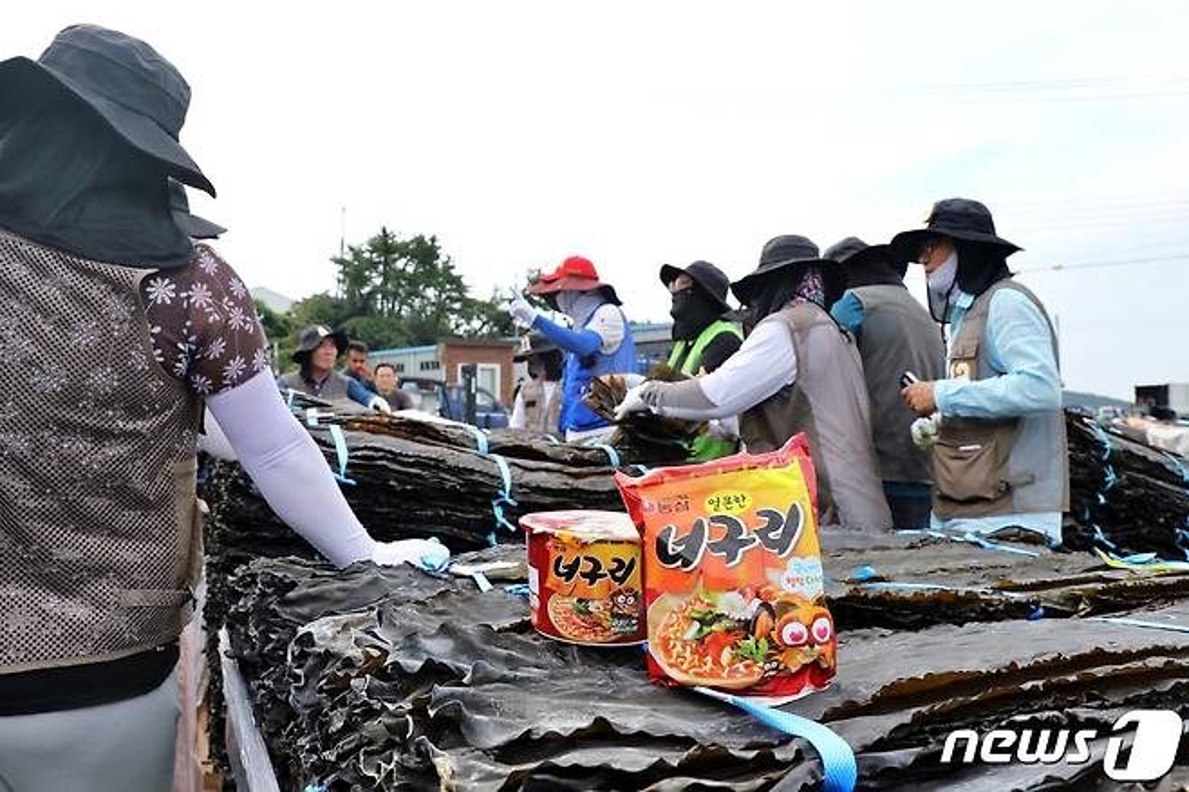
Input: Does the person wearing sun hat at (989, 380) have a width larger than 0.2 m?
Output: yes
Input: Range to the person wearing sun hat at (989, 380) in m?
Output: 3.90 m
Input: If I'm looking through this camera, how far away is the black bucket hat at (953, 228) in m?
Output: 4.12 m
